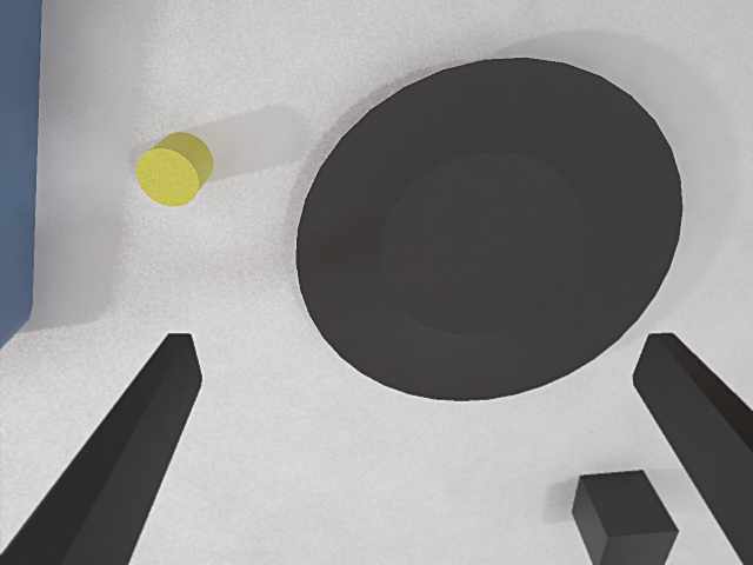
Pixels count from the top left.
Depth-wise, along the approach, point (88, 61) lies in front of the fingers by 11.2 centimeters.
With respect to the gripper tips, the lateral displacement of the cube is 14.0 centimeters to the right.
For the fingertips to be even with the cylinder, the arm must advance 9.0 centimeters.
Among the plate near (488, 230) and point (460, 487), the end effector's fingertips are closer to the plate.
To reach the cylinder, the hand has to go left.
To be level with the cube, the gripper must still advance 8.6 centimeters.
